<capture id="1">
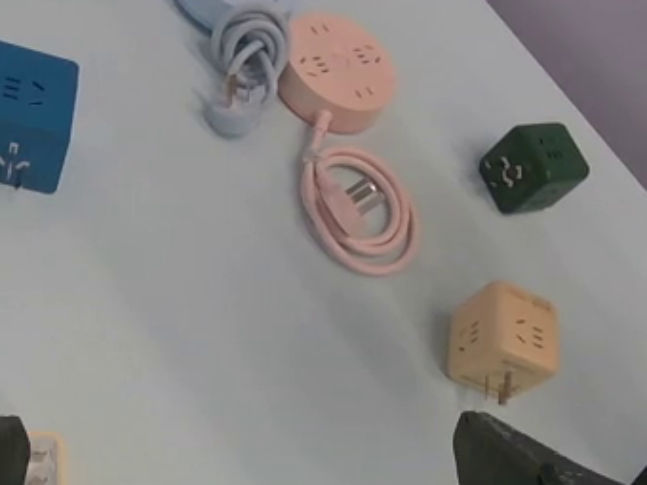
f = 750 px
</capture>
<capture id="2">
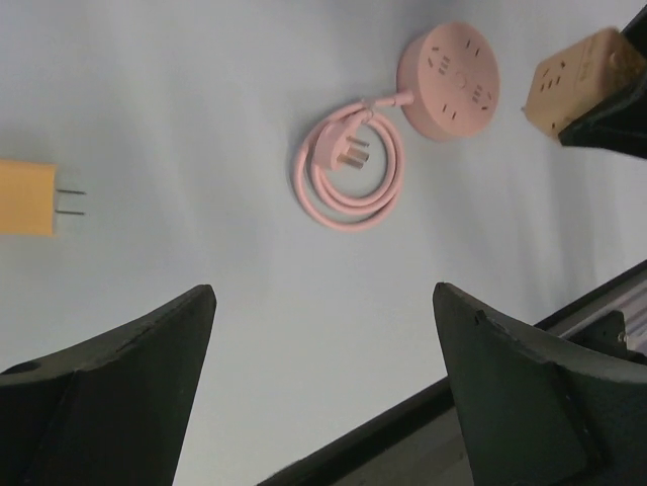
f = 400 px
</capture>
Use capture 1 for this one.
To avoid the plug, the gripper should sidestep right.
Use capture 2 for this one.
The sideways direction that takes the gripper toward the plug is right.
